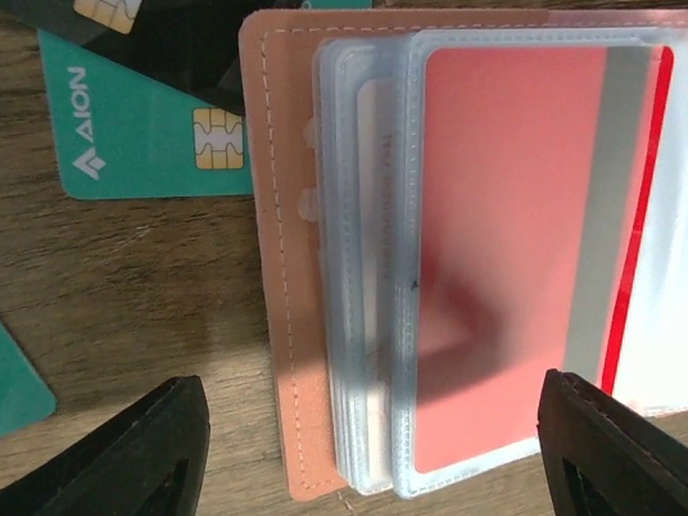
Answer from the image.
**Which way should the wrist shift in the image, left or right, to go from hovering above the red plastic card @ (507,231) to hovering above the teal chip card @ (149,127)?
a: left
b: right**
a

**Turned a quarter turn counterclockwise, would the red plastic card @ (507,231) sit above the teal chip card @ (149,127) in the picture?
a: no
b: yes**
b

